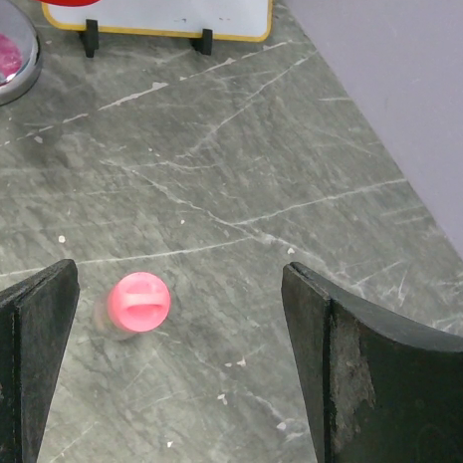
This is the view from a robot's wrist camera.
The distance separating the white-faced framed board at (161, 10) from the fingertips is 43 cm.
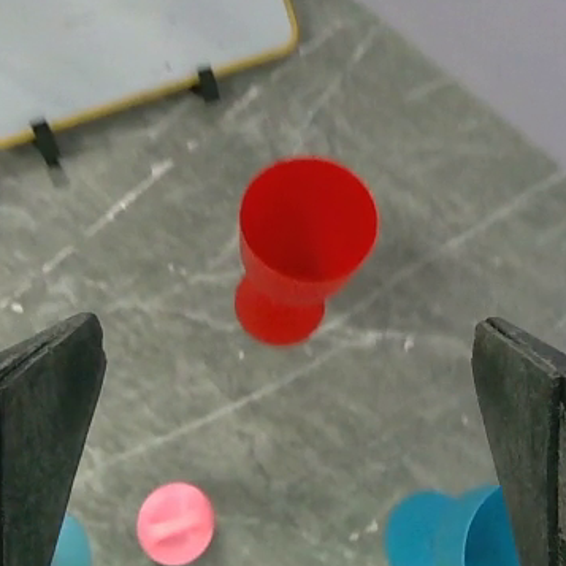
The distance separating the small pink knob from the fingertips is 23 cm.
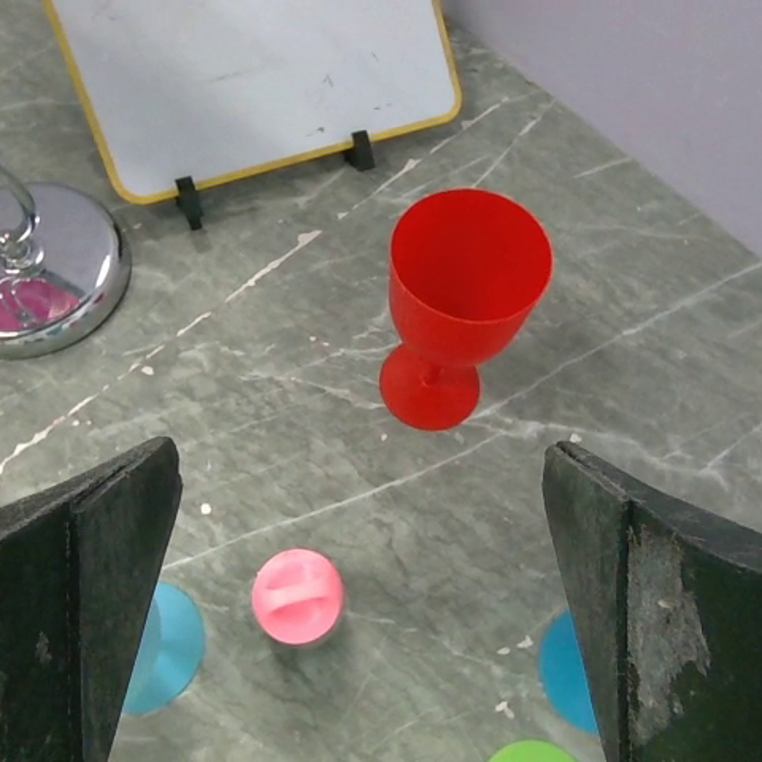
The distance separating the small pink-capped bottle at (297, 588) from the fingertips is 15 cm.
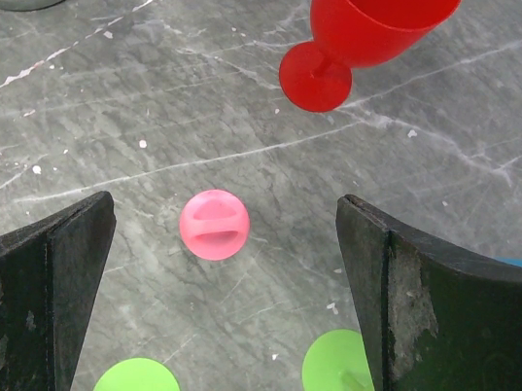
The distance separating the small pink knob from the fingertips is 7 cm.
